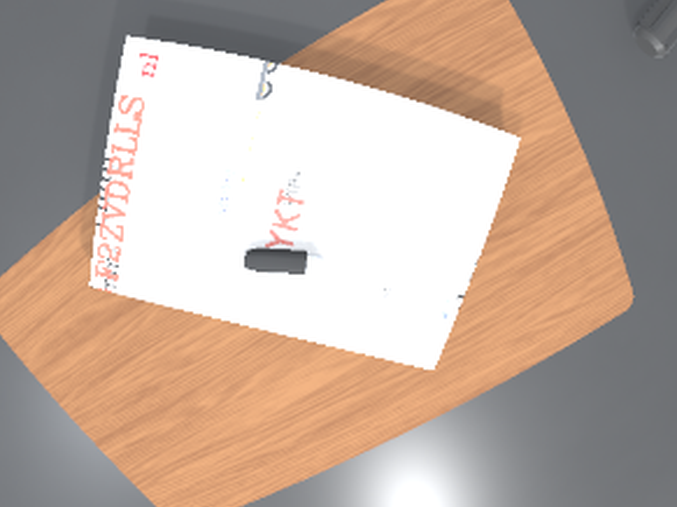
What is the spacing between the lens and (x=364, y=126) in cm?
23.1

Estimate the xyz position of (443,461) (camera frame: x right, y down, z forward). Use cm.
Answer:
(6.8, 12.9, 31.1)

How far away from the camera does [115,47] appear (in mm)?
227

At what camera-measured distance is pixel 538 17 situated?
0.23 meters

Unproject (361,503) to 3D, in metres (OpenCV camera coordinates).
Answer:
(0.018, 0.163, 0.320)

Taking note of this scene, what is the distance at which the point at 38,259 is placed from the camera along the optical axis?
0.844 ft

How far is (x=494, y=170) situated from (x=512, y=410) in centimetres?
15.0

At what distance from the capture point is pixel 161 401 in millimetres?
288

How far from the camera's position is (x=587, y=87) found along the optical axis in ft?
0.80

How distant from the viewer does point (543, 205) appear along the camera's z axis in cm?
26.2

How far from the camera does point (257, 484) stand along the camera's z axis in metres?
0.31
